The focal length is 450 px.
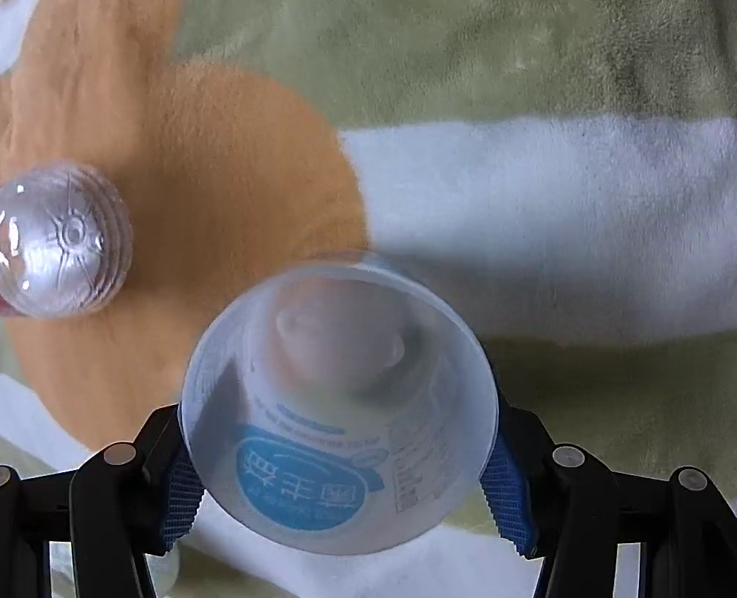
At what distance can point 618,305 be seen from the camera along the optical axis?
0.139 meters

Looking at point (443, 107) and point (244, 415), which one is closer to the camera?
point (244, 415)

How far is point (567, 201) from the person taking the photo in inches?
5.37

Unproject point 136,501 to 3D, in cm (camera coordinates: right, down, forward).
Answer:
(-4.4, 4.0, 7.3)

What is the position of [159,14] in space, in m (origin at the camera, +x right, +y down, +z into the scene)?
(-0.099, -0.135, 0.167)

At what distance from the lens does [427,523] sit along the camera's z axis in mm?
93

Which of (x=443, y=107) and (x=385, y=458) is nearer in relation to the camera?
(x=385, y=458)

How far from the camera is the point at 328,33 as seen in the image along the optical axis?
5.92 inches

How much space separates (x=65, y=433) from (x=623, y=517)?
1.074 ft

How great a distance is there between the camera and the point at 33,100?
0.660ft

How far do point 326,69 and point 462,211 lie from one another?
0.074 meters

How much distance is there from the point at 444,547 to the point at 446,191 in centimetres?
15.6

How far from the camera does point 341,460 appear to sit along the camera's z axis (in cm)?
9.0

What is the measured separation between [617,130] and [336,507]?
13.6 cm

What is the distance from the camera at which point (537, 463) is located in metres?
0.083

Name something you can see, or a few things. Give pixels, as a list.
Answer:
- translucent white cup (339, 414)
- clear bottle (36, 250)

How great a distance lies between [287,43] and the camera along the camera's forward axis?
0.513ft

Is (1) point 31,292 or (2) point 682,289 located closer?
(2) point 682,289
